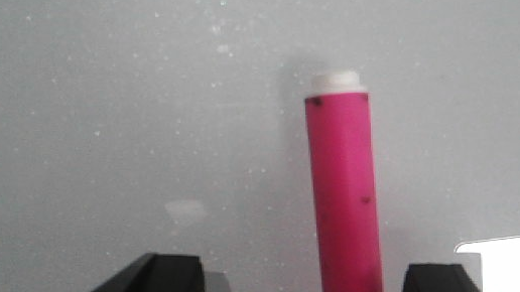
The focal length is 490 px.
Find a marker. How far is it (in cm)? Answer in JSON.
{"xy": [339, 117], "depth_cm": 11.0}
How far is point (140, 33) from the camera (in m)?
0.124
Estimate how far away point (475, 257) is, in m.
0.131
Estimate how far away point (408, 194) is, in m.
0.129
